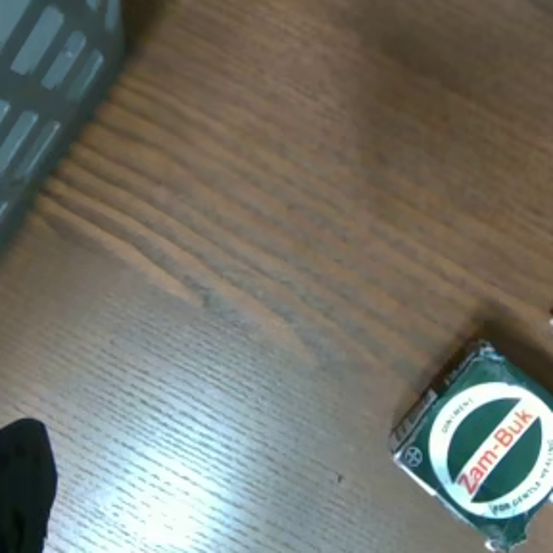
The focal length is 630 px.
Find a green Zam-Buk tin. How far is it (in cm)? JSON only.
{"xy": [488, 440], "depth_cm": 26.0}
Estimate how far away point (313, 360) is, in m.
0.285
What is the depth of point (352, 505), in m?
0.284
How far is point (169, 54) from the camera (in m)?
0.287
